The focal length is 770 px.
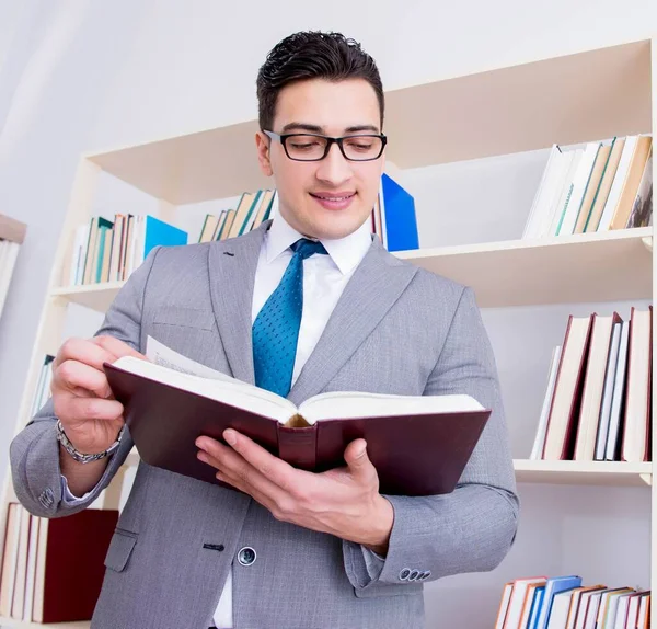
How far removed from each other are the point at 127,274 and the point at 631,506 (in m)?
1.47

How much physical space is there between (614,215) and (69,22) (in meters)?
2.41

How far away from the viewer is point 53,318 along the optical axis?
228 centimetres

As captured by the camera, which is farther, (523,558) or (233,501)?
(523,558)

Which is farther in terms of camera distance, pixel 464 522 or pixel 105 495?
pixel 105 495

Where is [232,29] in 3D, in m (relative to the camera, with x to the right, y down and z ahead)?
(-0.35, -1.03, 2.79)

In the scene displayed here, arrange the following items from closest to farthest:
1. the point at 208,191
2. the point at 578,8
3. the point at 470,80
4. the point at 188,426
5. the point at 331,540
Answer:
the point at 188,426
the point at 331,540
the point at 470,80
the point at 578,8
the point at 208,191

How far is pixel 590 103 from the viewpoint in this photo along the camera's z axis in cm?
184

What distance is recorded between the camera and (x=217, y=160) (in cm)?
234

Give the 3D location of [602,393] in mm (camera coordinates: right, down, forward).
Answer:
(552, 160, 1549)

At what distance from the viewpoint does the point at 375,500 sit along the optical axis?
962 mm

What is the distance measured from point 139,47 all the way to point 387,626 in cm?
257

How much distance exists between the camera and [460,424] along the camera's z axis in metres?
0.84

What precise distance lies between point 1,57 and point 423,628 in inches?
108

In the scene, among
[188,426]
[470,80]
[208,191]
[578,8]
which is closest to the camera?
[188,426]

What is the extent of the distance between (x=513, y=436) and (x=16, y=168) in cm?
220

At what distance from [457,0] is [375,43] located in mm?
283

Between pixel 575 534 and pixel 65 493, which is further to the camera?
pixel 575 534

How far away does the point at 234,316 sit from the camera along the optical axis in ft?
4.01

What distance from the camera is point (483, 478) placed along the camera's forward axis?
112 cm

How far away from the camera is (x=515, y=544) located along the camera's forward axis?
6.21 ft

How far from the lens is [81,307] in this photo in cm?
281

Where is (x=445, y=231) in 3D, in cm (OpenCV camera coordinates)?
(33, -24, 219)
